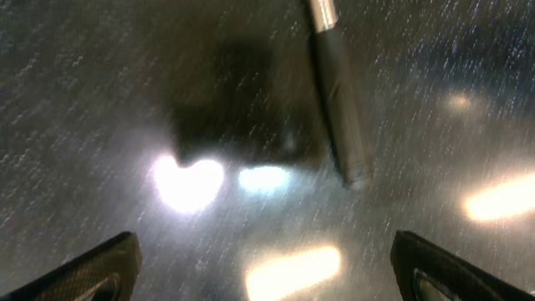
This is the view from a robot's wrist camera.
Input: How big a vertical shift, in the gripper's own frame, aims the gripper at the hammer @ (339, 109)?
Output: Up 30 mm.
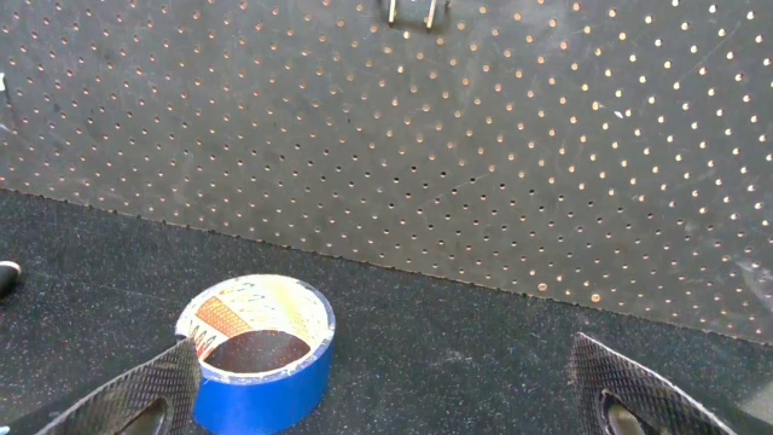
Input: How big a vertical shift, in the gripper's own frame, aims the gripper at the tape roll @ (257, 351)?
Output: Down 140 mm.
